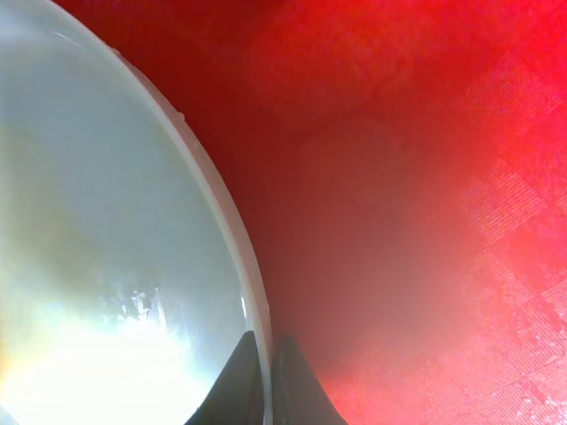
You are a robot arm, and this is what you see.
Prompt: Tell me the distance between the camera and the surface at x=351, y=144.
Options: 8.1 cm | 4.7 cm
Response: 8.1 cm

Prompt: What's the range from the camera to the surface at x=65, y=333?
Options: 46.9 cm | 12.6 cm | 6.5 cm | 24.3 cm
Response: 12.6 cm

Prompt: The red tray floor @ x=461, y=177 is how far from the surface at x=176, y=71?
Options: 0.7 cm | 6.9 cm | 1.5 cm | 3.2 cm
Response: 6.9 cm

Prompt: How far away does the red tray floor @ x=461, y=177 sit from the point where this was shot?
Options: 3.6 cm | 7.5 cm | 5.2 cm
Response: 7.5 cm

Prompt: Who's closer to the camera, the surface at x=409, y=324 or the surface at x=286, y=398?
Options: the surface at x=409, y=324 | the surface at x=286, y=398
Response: the surface at x=286, y=398

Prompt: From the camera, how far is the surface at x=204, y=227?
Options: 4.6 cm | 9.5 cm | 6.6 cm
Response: 9.5 cm

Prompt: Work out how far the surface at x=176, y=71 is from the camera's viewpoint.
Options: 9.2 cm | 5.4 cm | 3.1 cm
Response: 9.2 cm

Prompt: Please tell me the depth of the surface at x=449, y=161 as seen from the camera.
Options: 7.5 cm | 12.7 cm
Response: 7.5 cm

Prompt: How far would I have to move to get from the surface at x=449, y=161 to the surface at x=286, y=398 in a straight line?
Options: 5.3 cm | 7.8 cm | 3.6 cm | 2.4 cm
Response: 5.3 cm

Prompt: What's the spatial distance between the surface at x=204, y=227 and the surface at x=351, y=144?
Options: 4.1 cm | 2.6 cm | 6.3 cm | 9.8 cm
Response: 4.1 cm

